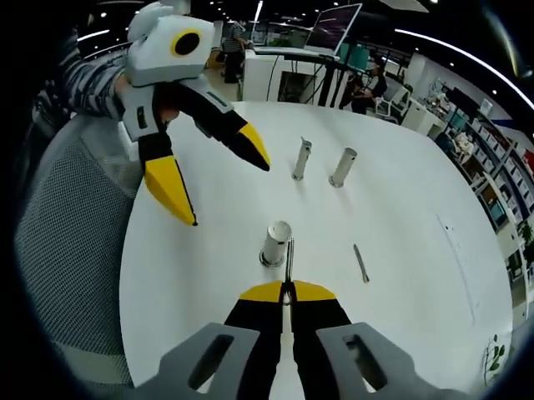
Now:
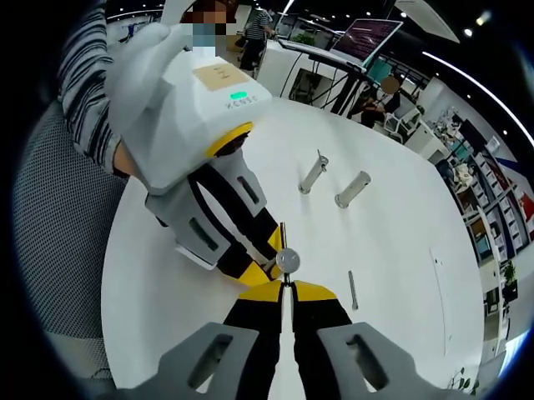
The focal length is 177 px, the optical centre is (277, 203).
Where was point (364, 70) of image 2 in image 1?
[337, 58]
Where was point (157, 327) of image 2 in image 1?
[172, 322]
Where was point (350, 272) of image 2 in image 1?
[355, 246]
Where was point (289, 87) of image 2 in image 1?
[275, 91]
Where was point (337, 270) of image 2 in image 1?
[342, 248]
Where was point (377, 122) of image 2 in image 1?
[369, 109]
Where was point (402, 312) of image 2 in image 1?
[419, 281]
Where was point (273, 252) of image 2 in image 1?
moved
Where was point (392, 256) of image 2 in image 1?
[397, 226]
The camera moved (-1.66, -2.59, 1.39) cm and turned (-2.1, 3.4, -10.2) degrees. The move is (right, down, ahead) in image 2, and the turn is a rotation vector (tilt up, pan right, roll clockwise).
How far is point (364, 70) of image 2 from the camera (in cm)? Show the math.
Match in image 1: (337, 58)
Lens distortion: too large to triangulate
Depth: about 35.7 cm
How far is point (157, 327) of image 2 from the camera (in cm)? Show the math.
Match in image 1: (172, 322)
Lens distortion: too large to triangulate
Depth: about 10.9 cm
